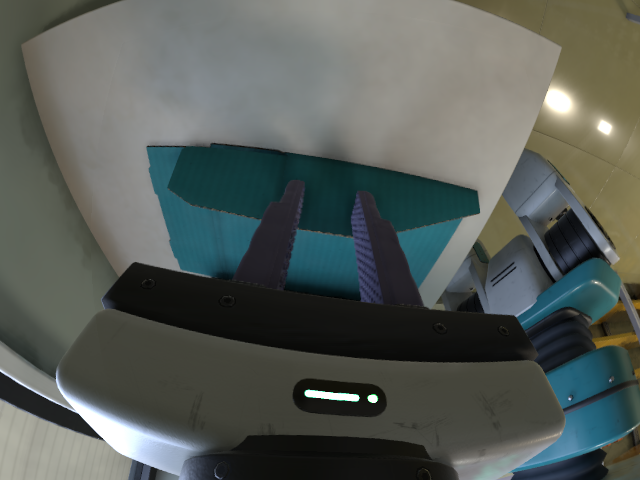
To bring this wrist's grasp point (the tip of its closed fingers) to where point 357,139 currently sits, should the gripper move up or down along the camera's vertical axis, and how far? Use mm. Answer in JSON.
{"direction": "up", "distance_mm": 50}

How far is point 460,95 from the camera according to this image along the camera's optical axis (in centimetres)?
17.9

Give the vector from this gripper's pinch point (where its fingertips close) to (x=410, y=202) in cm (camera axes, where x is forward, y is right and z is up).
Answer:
(1.6, 6.6, 0.2)

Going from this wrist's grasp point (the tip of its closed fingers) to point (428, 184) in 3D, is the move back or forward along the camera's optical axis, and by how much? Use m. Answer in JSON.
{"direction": "forward", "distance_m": 0.024}

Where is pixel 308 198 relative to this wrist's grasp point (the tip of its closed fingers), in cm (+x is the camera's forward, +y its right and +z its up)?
(0.9, -1.5, 0.3)

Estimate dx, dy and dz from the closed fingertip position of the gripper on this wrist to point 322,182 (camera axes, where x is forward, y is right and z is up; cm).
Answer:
(1.4, -0.4, 1.6)

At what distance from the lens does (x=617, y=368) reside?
7.20 inches

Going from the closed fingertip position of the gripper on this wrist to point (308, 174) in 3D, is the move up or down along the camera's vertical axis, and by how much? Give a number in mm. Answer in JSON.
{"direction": "up", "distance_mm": 23}

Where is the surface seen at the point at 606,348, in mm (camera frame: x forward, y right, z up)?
(204, 332, -126)

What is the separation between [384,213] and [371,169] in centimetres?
3.9

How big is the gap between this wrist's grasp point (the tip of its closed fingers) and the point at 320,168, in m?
0.034

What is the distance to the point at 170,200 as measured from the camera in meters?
0.269

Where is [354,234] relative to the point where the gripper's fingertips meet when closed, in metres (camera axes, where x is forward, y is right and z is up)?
(-0.021, 0.016, -0.024)

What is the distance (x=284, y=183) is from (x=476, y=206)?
0.541ft

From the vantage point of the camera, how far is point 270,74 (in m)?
0.182

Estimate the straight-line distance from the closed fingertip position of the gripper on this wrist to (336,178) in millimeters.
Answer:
27

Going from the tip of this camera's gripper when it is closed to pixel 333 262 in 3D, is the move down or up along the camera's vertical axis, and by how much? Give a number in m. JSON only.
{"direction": "down", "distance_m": 0.052}

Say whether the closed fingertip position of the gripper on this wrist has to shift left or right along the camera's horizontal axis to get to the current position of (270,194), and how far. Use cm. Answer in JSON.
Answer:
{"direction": "left", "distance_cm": 4.3}

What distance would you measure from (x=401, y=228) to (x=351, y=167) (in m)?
0.063

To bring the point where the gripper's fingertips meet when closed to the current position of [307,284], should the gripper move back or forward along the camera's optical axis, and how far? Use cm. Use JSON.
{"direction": "forward", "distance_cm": 14.5}
